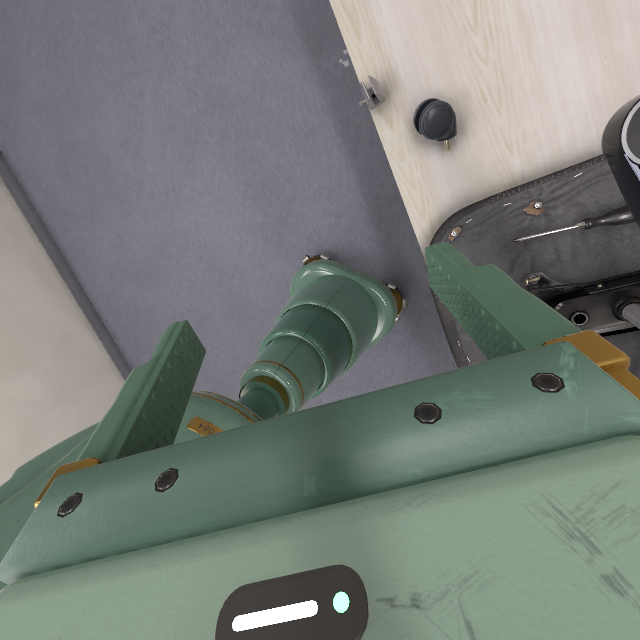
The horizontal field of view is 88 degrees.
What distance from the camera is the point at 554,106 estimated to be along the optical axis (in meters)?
0.570

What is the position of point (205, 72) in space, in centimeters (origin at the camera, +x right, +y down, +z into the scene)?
(-51.0, -110.2, 146.5)

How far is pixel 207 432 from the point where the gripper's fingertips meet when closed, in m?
0.442

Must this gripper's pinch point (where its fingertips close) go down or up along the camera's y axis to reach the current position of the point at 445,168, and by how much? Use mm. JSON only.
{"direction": "up", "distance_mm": 292}

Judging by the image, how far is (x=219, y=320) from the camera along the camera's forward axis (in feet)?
6.289

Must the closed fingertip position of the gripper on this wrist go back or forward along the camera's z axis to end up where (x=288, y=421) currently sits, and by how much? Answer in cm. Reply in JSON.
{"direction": "back", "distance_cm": 8.7}

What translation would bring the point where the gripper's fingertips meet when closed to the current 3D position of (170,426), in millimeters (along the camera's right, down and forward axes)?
(-48, 46, -36)

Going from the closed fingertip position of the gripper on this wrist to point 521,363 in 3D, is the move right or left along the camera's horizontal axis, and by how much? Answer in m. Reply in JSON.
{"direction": "right", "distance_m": 0.043}

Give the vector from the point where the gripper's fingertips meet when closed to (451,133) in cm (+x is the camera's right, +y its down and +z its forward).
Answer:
(24.5, -33.2, 44.8)

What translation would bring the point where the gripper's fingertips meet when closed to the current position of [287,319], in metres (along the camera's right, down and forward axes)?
(-0.095, 0.007, 0.864)

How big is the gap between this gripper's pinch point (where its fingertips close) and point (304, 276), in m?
1.227

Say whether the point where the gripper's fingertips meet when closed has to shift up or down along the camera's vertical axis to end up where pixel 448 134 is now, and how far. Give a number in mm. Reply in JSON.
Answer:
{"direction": "up", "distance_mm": 331}

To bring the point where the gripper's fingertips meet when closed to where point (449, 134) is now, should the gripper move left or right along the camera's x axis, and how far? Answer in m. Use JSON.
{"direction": "right", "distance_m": 0.242}

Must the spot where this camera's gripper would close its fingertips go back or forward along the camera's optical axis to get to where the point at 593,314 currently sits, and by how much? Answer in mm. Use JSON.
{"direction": "forward", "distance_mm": 418}

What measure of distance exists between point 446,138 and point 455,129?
20 millimetres

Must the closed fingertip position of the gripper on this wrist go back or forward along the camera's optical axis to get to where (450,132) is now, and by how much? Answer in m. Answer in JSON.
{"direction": "forward", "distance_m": 0.447}

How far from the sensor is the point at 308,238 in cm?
157.5

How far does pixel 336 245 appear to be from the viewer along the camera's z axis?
154.3 centimetres
